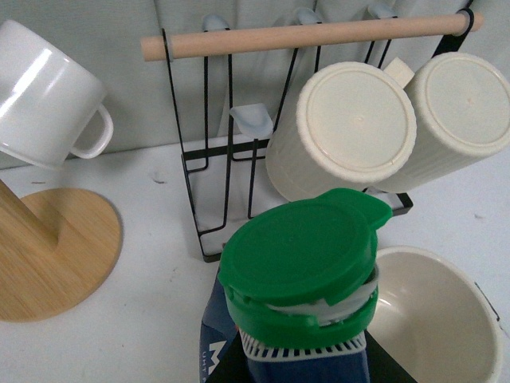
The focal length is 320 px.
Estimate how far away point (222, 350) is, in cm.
11.2
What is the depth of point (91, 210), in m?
0.298
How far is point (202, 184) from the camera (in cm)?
33.9
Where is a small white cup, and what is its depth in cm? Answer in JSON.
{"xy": [48, 104], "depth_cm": 18.8}
